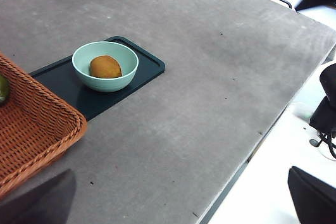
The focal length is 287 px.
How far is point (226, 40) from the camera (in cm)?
78.4
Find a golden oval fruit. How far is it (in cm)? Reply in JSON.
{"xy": [105, 66], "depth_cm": 54.2}
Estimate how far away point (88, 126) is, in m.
0.498
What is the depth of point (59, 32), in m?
0.678
